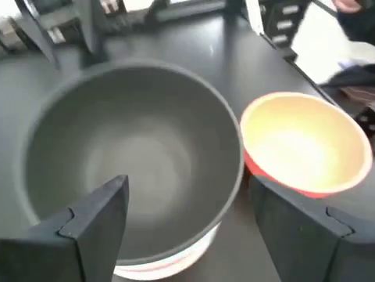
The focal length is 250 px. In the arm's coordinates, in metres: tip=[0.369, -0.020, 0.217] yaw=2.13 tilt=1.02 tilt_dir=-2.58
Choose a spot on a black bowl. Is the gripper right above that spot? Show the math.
Black bowl: at (134, 169)
Spot straight below the gripper: (185, 234)
Error right in the image ≈ -0.039 m
Error up in the image ≈ 0.062 m
Image right, in the arm's axes = (cos(yaw), sin(yaw)) = (cos(2.13), sin(2.13)) = (-0.531, 0.848)
Image up, in the arm's axes = (-sin(yaw), cos(yaw)) = (-0.848, -0.531)
Move = error right · image right + error up · image up = -0.039 · (-0.531, 0.848) + 0.062 · (-0.848, -0.531) = (-0.032, -0.066) m
Target = tip + move = (0.369, -0.020) + (-0.032, -0.066) = (0.337, -0.086) m
Distance to move = √((-0.032)² + (-0.066)²) = 0.073 m
Lined up (within 0.02 m)? 0.073 ≥ 0.02, so no
